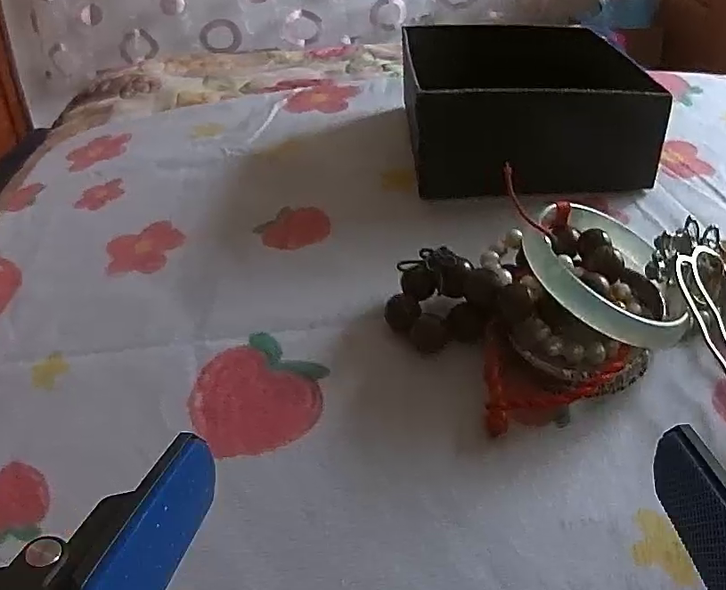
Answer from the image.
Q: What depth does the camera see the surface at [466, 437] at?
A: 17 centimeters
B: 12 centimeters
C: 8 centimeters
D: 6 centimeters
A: A
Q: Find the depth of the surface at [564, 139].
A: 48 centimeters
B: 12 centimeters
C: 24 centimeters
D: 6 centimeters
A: C
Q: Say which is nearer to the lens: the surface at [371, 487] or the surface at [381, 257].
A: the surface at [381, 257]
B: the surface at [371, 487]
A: B
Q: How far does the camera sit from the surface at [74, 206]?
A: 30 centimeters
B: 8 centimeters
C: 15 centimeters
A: A
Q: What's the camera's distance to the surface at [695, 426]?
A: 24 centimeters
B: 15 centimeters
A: B
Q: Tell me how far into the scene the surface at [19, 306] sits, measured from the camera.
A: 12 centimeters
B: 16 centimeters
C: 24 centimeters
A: C
